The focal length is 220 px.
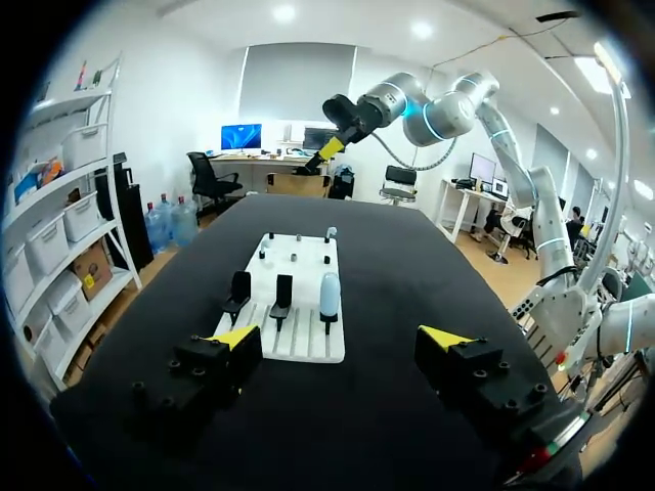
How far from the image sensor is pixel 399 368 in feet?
0.71

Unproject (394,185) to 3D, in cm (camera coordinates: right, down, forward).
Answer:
(61.3, -69.3, 220.6)

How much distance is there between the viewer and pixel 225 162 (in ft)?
7.12

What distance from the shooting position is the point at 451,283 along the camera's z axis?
0.38m

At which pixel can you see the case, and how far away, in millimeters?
(328, 295), 244 millimeters

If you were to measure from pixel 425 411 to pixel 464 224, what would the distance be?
10.546 feet

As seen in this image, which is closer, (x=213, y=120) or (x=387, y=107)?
(x=387, y=107)

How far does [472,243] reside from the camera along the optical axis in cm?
245.0

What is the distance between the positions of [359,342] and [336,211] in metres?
0.49

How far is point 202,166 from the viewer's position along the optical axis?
1812 millimetres

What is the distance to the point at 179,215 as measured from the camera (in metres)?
1.55

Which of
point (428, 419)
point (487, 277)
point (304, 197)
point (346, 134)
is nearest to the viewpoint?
point (428, 419)

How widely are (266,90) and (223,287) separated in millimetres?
3115

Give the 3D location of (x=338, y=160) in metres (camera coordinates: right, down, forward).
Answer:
(0.007, -1.198, 2.711)

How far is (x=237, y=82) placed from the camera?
216.9 centimetres

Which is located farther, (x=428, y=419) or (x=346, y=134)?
(x=346, y=134)

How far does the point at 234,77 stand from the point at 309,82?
1.17 metres

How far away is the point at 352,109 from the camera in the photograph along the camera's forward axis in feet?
1.15
